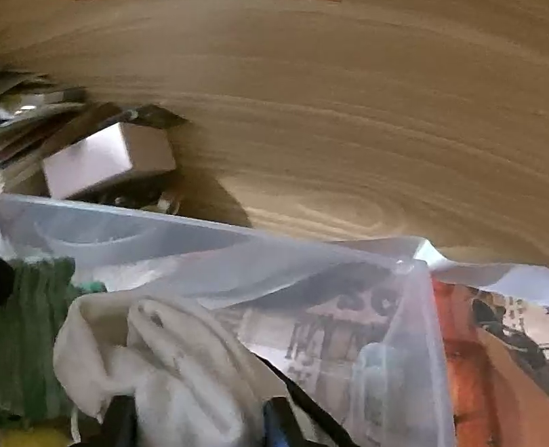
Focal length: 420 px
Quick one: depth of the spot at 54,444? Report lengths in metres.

Around 0.12 meters.

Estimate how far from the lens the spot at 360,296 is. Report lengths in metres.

Around 0.22 meters.

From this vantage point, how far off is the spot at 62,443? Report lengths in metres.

Around 0.12 meters.

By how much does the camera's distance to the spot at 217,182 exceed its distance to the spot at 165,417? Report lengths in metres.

Around 0.23 meters.

